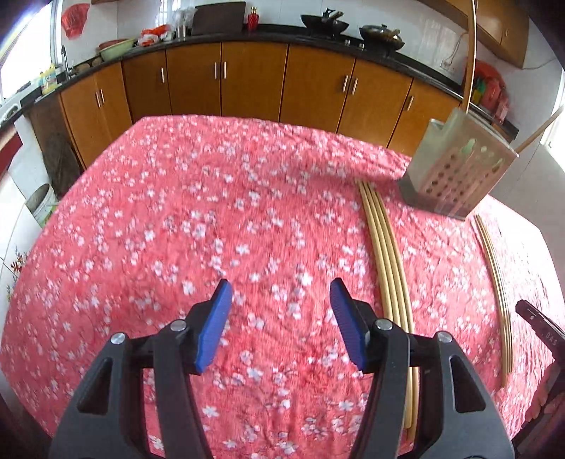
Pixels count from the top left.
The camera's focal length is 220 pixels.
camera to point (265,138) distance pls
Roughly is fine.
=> 29 cm
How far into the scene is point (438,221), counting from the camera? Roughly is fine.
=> 23 cm
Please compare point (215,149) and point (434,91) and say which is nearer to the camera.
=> point (215,149)
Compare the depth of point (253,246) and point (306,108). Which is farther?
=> point (306,108)
